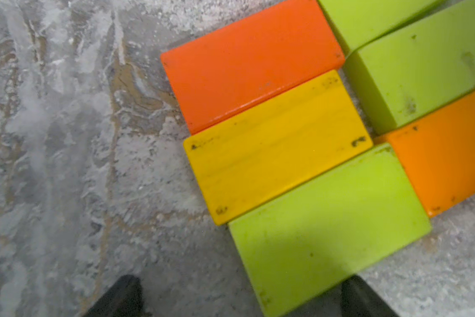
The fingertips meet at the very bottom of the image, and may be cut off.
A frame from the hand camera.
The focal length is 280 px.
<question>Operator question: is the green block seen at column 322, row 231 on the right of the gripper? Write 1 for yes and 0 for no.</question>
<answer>1</answer>
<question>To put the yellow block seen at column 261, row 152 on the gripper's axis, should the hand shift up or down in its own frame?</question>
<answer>You'd move up.</answer>
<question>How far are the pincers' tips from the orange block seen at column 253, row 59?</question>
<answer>That's about 74 mm.</answer>
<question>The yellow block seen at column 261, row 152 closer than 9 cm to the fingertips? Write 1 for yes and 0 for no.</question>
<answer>1</answer>
